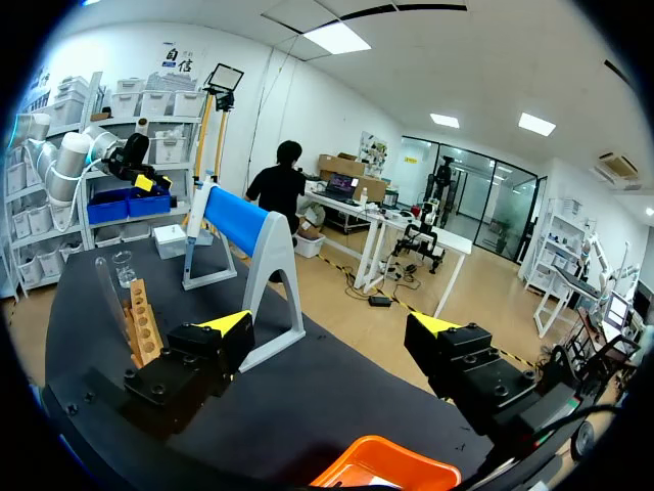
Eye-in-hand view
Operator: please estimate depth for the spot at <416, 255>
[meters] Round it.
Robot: 3.27 meters.
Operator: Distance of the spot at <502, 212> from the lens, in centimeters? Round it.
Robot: 404 centimeters.
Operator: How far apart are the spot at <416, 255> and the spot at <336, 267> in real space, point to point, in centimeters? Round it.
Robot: 157 centimeters.
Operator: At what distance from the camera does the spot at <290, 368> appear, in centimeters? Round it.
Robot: 33 centimeters.
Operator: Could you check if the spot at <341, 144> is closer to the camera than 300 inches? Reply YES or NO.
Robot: YES.
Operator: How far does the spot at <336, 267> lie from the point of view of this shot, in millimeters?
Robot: 2405 millimeters.
